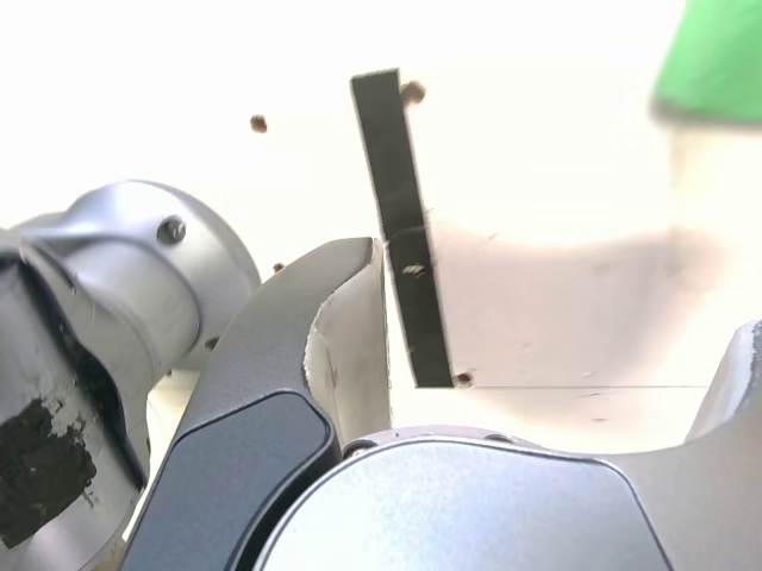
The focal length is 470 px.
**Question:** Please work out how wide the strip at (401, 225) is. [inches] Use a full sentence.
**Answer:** A grasp on the strip at (401, 225) requires a jaw opening of about 0.7 in.

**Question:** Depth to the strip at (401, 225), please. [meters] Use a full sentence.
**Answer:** The distance between the lens and the strip at (401, 225) is 0.196 m.

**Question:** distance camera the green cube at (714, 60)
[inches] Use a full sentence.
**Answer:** Seen from the camera, the green cube at (714, 60) lies at a depth of 5.7 in.

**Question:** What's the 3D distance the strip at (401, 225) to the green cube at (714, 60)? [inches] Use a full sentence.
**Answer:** As the crow flies, the strip at (401, 225) to the green cube at (714, 60) is 4.7 in.

